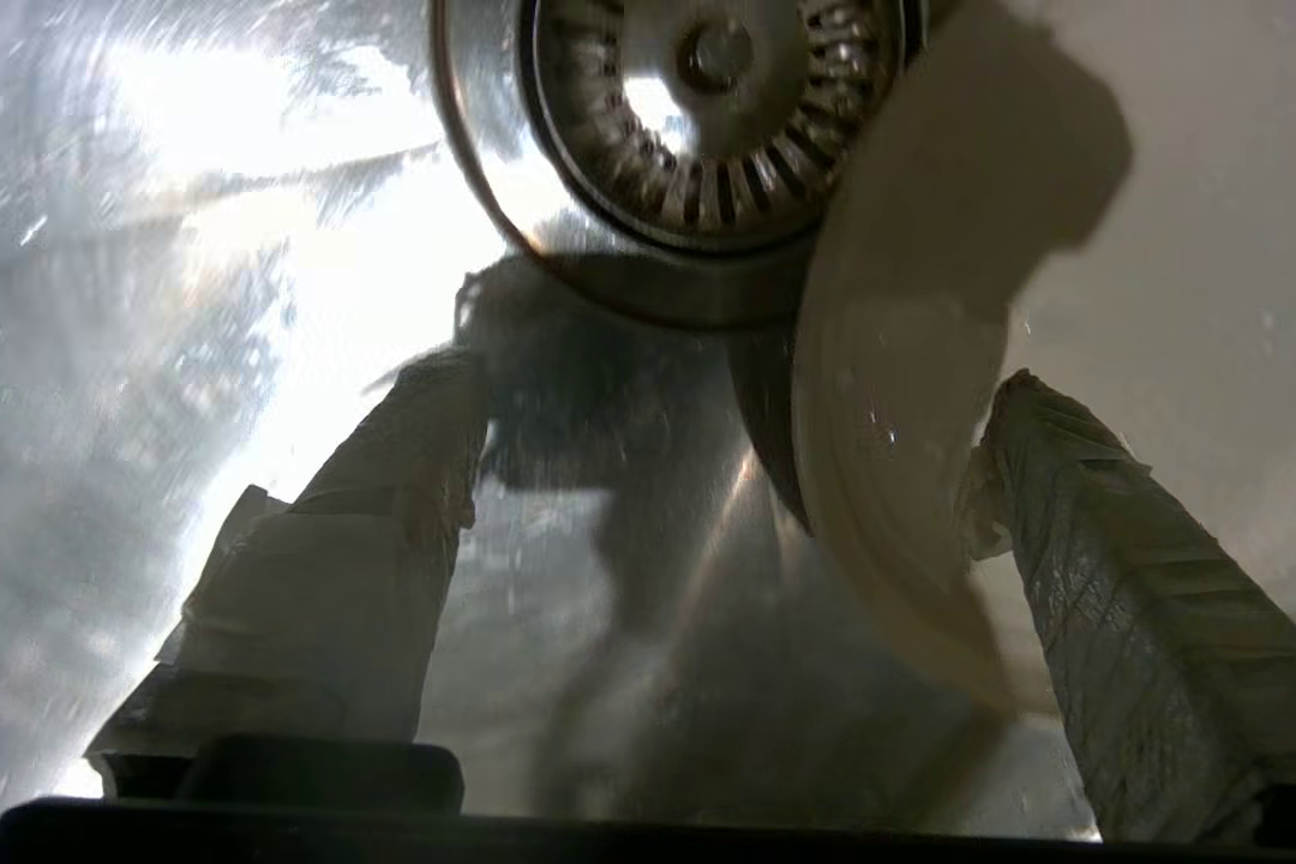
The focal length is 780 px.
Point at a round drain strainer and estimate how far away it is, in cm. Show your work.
Position in the image: (713, 97)
Opposite edges: (547, 126), (864, 126)
Apparent size = 864 - 547 = 317 px
True size ~ 7.4 cm
Depth = focal length * true size / apparent size = 780 * 7.4 / 317 = 18.2 cm
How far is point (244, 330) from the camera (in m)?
0.18
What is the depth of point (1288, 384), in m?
0.21
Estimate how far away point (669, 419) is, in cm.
19.9
